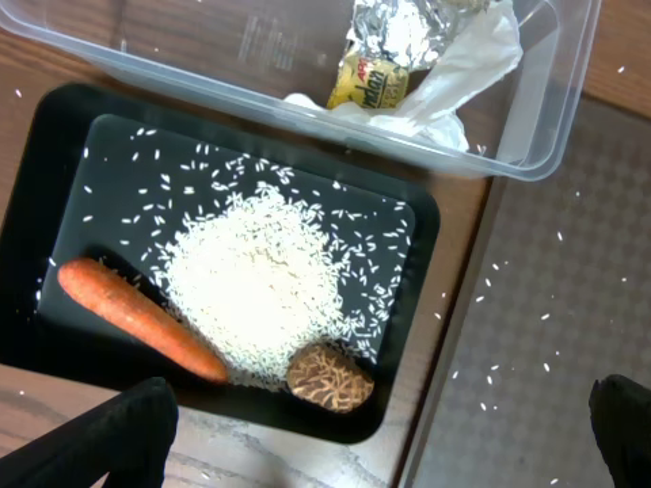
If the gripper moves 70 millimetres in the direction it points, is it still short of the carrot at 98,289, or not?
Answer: yes
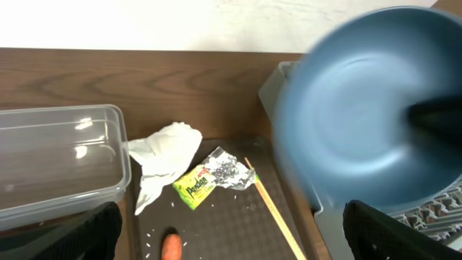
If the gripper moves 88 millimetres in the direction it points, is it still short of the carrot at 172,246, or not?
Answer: yes
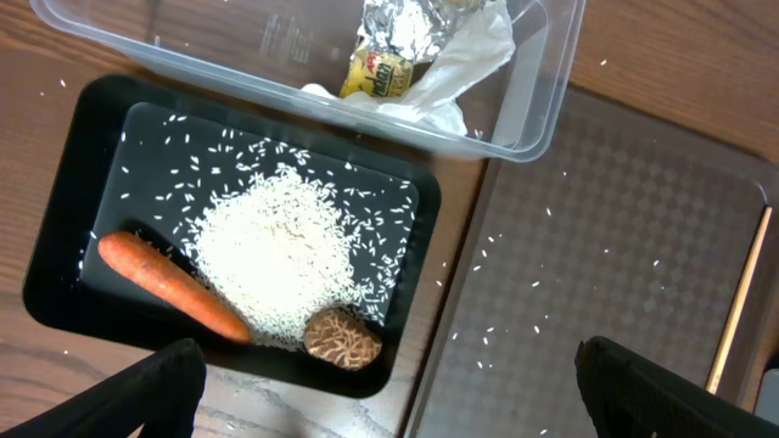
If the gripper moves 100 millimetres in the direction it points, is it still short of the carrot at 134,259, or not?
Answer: yes
